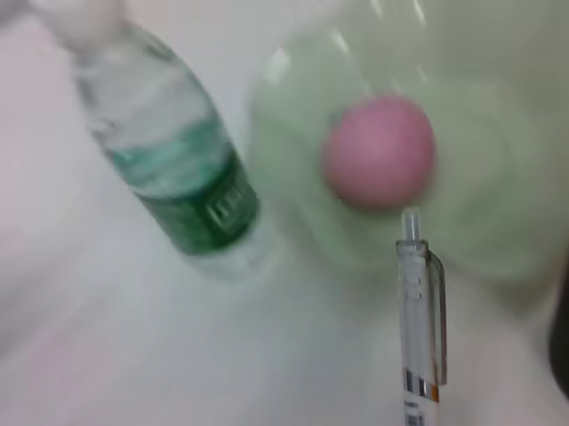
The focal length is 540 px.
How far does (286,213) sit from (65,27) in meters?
0.173

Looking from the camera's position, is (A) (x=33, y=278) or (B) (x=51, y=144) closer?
(A) (x=33, y=278)

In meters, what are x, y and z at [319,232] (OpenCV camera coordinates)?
(0.018, 0.011, 0.324)

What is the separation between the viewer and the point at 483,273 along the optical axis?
283 millimetres

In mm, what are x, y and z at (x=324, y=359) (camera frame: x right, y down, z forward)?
(18, 75, 279)

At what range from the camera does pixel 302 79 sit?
34.8cm

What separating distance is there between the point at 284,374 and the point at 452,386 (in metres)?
0.083

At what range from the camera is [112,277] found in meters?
0.347

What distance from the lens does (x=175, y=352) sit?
30.4 cm

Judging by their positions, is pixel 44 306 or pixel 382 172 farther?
pixel 44 306

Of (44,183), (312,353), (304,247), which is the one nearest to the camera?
(312,353)

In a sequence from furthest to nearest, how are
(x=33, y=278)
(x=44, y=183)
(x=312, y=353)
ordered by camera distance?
(x=44, y=183) > (x=33, y=278) > (x=312, y=353)

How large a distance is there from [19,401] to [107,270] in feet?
0.294

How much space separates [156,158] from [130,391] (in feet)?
0.443

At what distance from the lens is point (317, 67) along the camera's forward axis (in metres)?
0.354

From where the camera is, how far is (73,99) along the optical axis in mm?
464

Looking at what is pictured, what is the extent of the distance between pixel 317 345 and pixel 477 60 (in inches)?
8.17

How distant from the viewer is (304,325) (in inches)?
11.53

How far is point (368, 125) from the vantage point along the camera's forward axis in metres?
0.284

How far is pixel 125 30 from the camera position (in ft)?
0.731

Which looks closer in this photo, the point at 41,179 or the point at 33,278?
the point at 33,278

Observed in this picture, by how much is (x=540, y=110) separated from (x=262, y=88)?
0.544ft

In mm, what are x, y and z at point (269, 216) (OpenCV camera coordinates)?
(-13, 1, 341)
